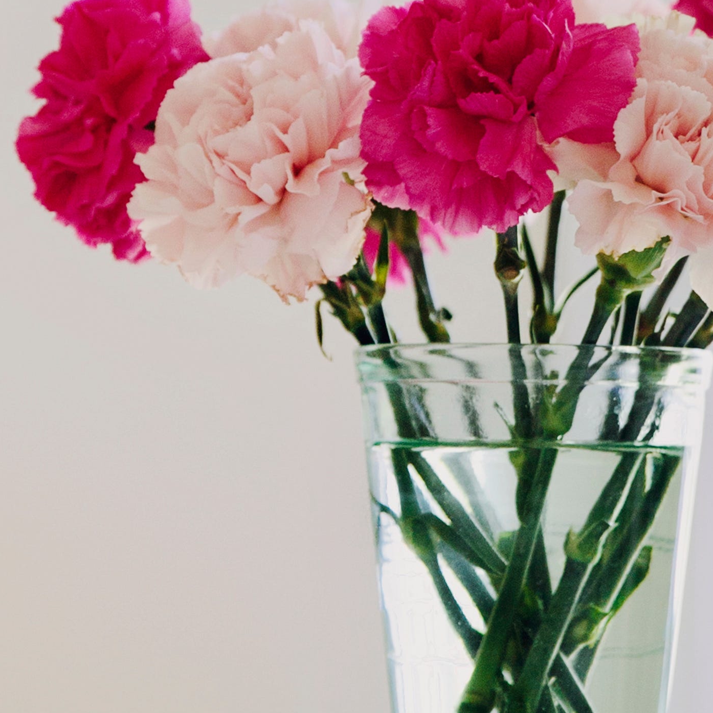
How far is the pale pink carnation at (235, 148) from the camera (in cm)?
116.5
